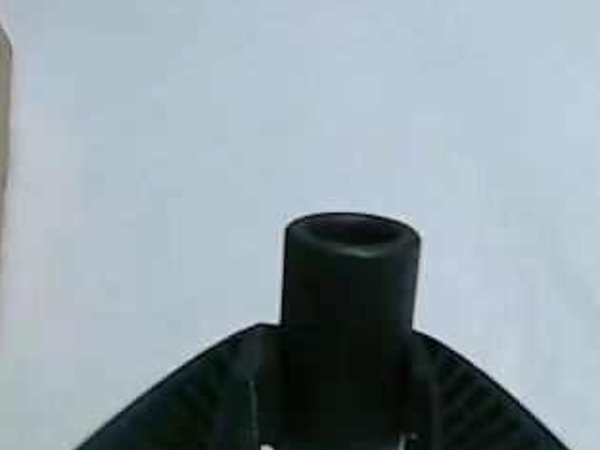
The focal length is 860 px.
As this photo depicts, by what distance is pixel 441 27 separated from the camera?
29.3 cm

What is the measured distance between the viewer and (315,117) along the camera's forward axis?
281 millimetres

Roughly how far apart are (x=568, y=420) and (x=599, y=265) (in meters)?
0.044

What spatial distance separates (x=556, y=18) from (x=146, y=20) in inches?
6.31

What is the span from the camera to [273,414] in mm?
127

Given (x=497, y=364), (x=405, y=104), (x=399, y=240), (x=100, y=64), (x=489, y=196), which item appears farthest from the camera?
(x=100, y=64)

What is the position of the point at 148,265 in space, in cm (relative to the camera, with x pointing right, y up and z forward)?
(-4.4, -1.2, 25.7)

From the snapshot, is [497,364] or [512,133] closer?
[497,364]

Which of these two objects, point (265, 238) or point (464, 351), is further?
point (265, 238)

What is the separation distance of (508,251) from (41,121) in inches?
7.22

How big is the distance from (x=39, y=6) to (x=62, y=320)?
177 millimetres

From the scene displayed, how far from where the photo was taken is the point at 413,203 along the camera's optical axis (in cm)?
24.3

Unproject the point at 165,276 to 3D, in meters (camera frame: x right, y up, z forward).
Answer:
(-0.038, -0.015, 0.252)

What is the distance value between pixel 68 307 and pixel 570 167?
149mm

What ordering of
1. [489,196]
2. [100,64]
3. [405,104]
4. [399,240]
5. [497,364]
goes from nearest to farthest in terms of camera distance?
[399,240]
[497,364]
[489,196]
[405,104]
[100,64]

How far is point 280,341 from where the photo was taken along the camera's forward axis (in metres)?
0.130

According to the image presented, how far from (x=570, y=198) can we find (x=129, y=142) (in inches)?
5.91

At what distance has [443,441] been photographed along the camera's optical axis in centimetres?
10.5

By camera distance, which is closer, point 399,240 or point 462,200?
point 399,240

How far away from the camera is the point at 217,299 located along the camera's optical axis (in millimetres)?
241

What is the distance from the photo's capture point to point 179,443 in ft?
0.347

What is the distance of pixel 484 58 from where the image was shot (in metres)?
0.277

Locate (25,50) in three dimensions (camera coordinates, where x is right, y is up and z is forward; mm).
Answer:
(-109, 70, 357)
